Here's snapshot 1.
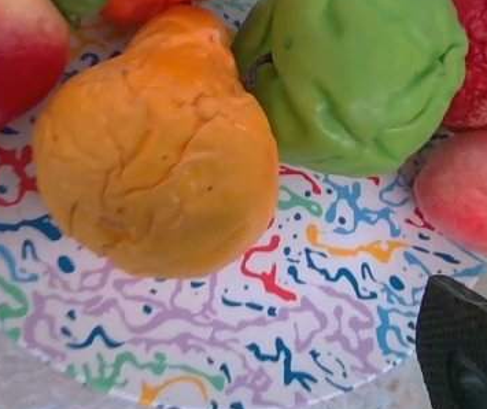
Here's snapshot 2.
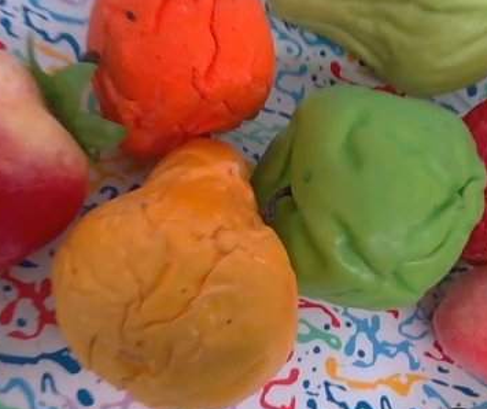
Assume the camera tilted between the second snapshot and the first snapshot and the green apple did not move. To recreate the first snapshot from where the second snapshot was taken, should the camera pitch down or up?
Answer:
down
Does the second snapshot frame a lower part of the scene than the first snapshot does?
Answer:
no
